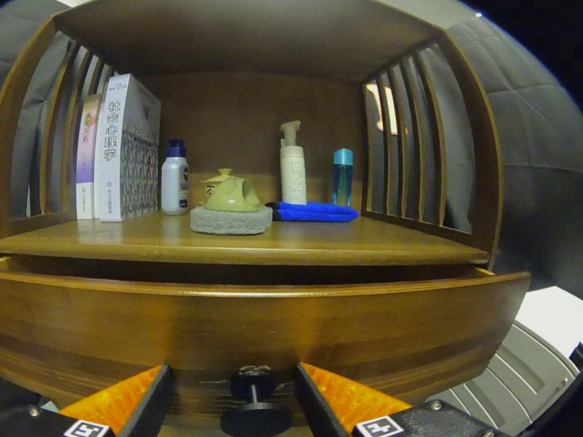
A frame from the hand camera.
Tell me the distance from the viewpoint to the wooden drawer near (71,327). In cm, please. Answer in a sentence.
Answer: The camera is separated from the wooden drawer near (71,327) by 10.4 cm.
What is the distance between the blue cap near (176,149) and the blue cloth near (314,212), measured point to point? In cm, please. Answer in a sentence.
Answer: Measured point to point, the blue cap near (176,149) and the blue cloth near (314,212) are 23.5 cm apart.
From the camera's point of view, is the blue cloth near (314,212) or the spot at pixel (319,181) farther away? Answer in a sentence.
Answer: Of the two, the spot at pixel (319,181) and the blue cloth near (314,212), the farther is the spot at pixel (319,181).
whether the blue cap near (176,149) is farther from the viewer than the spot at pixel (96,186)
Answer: Yes.
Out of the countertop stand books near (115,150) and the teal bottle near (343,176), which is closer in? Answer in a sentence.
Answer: Checking the countertop stand books near (115,150) against the teal bottle near (343,176), the one with less depth is the countertop stand books.
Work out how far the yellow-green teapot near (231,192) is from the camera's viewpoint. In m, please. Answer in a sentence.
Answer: From where the picture was taken, the yellow-green teapot near (231,192) is about 0.254 m away.
